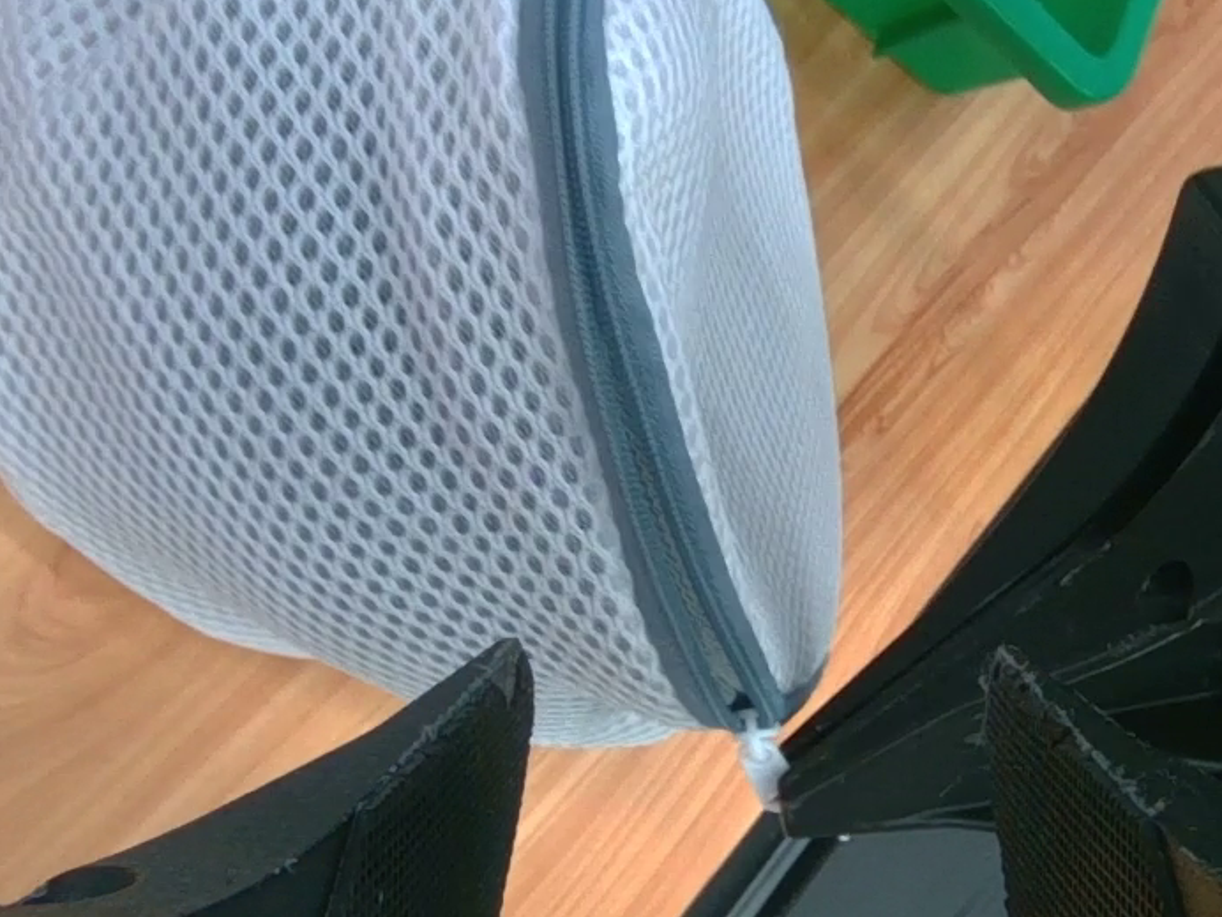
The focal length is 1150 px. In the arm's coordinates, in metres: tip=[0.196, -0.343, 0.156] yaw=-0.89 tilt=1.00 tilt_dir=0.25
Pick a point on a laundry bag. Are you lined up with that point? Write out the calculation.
Laundry bag: pixel (332, 276)
Going straight down, the gripper lands at: (680, 655)
Offset right in the image ≈ -0.046 m
Offset up in the image ≈ 0.051 m
Image right, in the arm's axes = (cos(yaw), sin(yaw)) = (cos(-0.89), sin(-0.89)) = (0.629, -0.777)
Image up, in the arm's axes = (-sin(yaw), cos(yaw)) = (0.777, 0.629)
Move = offset right × image right + offset up × image up = -0.046 × (0.629, -0.777) + 0.051 × (0.777, 0.629) = (0.011, 0.068) m
Target = tip + move = (0.196, -0.343) + (0.011, 0.068) = (0.207, -0.275) m
Length of the move = √(0.011² + 0.068²) = 0.069 m
Lined up (within 0.02 m)? 0.069 ≥ 0.02, so no
